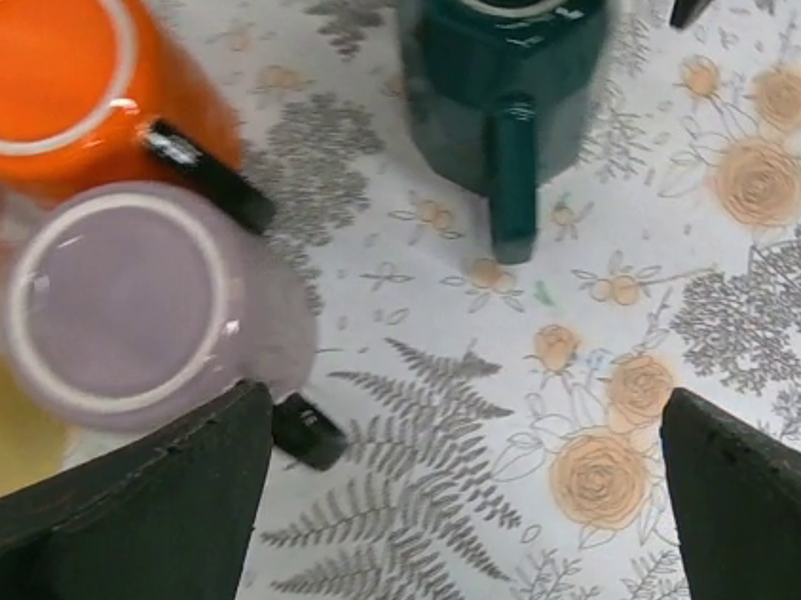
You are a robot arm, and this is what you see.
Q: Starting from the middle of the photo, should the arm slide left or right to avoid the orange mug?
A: Right.
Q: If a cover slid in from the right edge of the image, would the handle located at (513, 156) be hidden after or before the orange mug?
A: Before.
